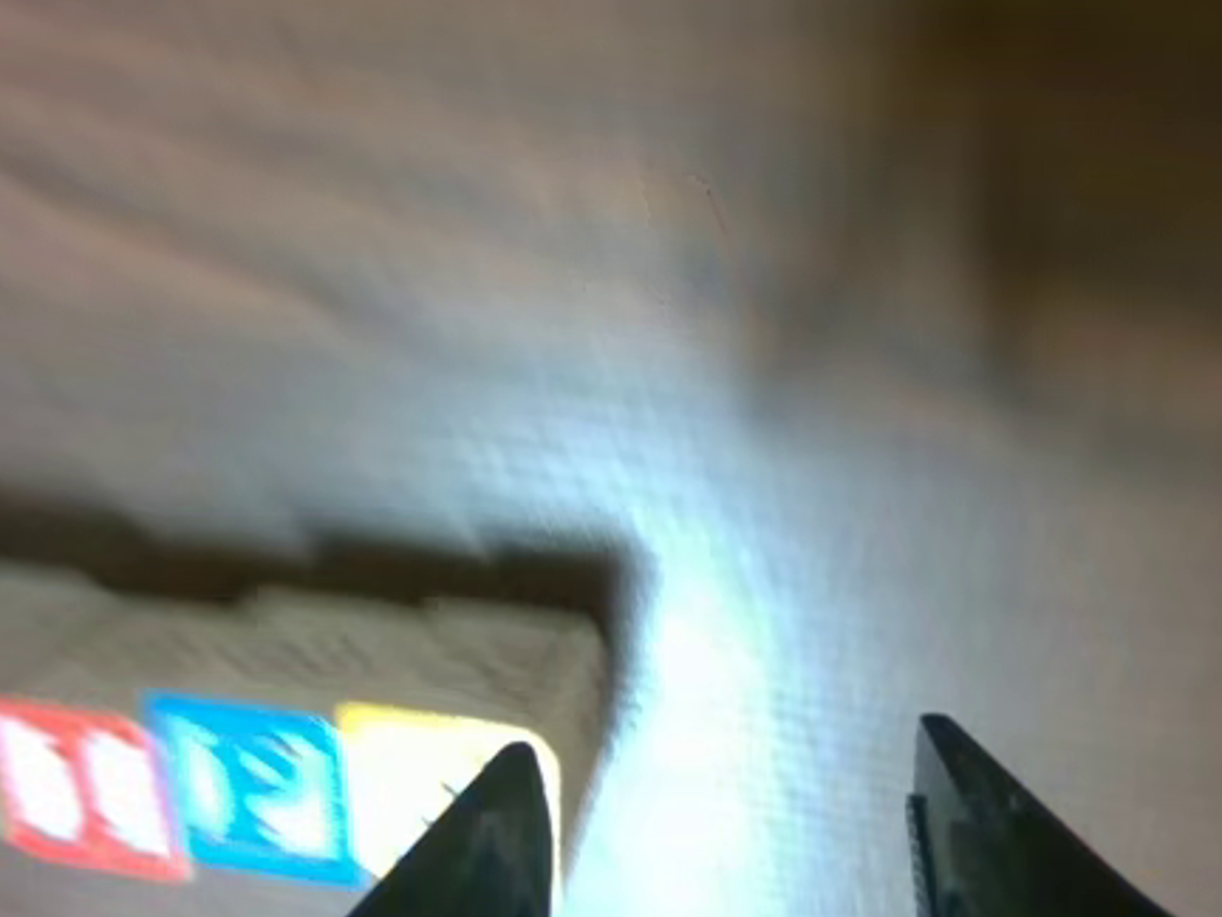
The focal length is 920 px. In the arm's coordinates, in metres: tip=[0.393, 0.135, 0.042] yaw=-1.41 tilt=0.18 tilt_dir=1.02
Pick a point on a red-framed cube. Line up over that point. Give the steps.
Red-framed cube: pixel (77, 774)
Going straight down, the gripper lands at: (746, 592)
Error right in the picture ~ -0.097 m
Error up in the picture ~ -0.024 m
Picture right, in the arm's axes = (cos(yaw), sin(yaw)) = (cos(-1.41), sin(-1.41)) = (0.160, -0.987)
Picture up, in the arm's axes = (-sin(yaw), cos(yaw)) = (0.987, 0.160)
Move = error right * picture right + error up * picture up = -0.097 * (0.160, -0.987) + (-0.024) * (0.987, 0.160) = (-0.039, 0.092) m
New position = tip + move = (0.393, 0.135) + (-0.039, 0.092) = (0.354, 0.227) m
Length of the move = sqrt((-0.039)**2 + 0.092**2) = 0.100 m
Already lined up (within 0.02 m)? 0.100 >= 0.02, so no
